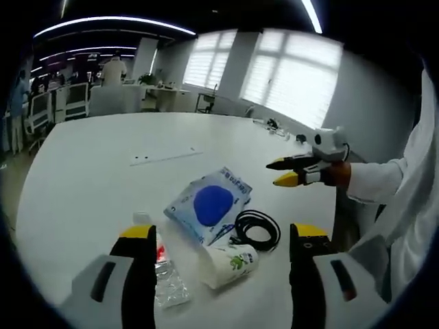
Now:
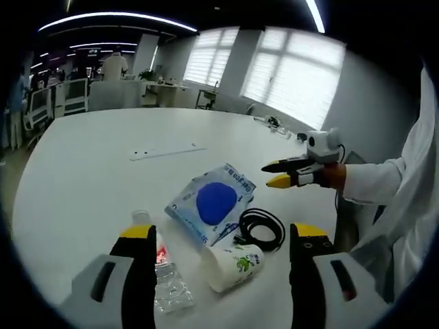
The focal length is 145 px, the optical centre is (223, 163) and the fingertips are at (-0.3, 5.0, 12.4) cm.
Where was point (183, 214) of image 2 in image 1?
[181, 216]
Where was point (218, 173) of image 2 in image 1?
[215, 177]
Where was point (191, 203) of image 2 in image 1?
[189, 206]
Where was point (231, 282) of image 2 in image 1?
[225, 280]
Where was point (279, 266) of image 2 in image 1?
[278, 265]
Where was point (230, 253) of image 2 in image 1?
[224, 252]
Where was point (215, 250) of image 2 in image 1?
[210, 249]
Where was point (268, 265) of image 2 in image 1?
[263, 264]
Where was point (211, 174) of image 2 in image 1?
[208, 178]
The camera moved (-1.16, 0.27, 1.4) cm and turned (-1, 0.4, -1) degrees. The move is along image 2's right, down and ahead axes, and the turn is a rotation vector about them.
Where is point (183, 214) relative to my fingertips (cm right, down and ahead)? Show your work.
In image 1: (181, 216)
Lens distortion: small
Corrected for the turn = (181, 216) rotated by (1, -0.4, 1) degrees = (179, 213)
Parallax in x = 179 − 183 = -4 px, too small to triangulate
Depth by eye ≈ 24.0 cm
Right of the camera ≈ -7.2 cm
Down from the camera ≈ 9.1 cm
From the fingertips = (right, down, depth) − fingertips = (-7.2, 9.1, 24.0) − (-0.3, 5.0, 12.4) = (-6.9, 4.1, 11.6) cm
Would closing now pinch that exact spot? no
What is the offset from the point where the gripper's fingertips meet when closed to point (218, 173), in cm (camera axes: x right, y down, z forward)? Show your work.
In image 1: (215, 177)
Lens distortion: small
Corrected for the turn = (215, 177) rotated by (1, -0.4, 1) degrees = (214, 174)
Parallax in x = 214 − 218 = -4 px, too small to triangulate
Depth by eye ≈ 35.0 cm
Right of the camera = (x − centre x) × depth ÷ focal length = (218 − 223) × 35.0 ÷ 145 = -1.2 cm
Down from the camera = (y − centre y) × depth ÷ focal length = (173 − 163) × 35.0 ÷ 145 = 2.4 cm
From the fingertips = (right, down, depth) − fingertips = (-1.2, 2.4, 35.0) − (-0.3, 5.0, 12.4) = (-0.9, -2.6, 22.6) cm
Would closing now pinch that exact spot? no
